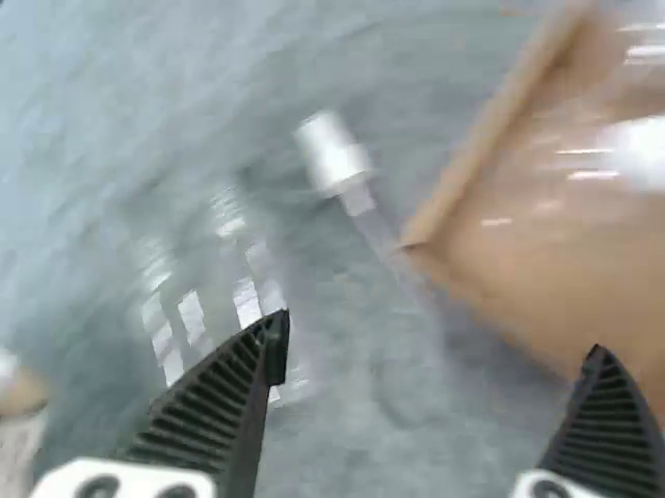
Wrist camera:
Query: What is the depth value of point <248, 245>? Tell me briefly.
Result: I'd say 254 mm.
Query: Camera-to-point <241, 193> range? Tell me briefly.
Result: Somewhere near 258 mm.
Query: Compute the depth of point <87, 421> in camera coordinates. Tell me briefly.
Result: Around 243 mm.
Query: What's the depth to point <511, 221>? Tell me briefly.
Result: Looks like 262 mm.
Query: Does the gap between the lens and point <62, 331> exceed 510 mm? Return a boolean.
Result: False
Query: what depth is point <594, 48> at
Tell me briefly.
Result: About 269 mm from the camera.
